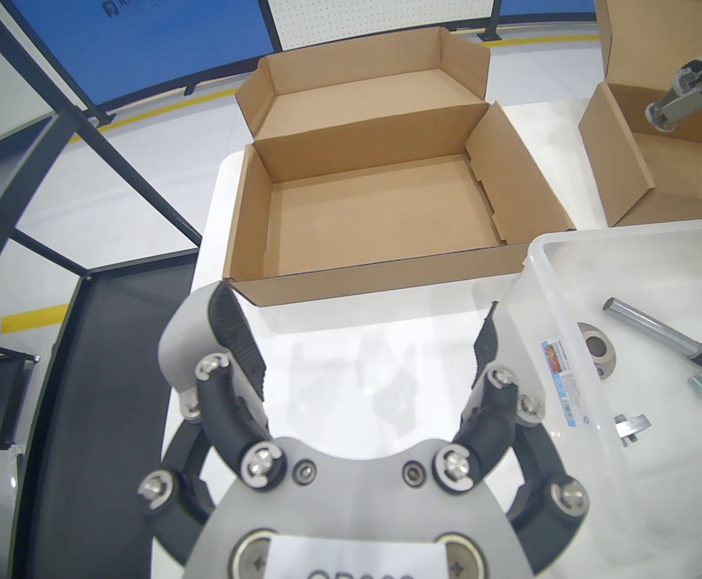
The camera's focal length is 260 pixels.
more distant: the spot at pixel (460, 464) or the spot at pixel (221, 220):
spot at pixel (221, 220)
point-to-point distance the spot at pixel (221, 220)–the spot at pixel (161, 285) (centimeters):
28.5
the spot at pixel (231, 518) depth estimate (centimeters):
5.7
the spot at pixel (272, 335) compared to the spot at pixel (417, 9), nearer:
spot at pixel (272, 335)
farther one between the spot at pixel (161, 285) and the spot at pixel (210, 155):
spot at pixel (210, 155)
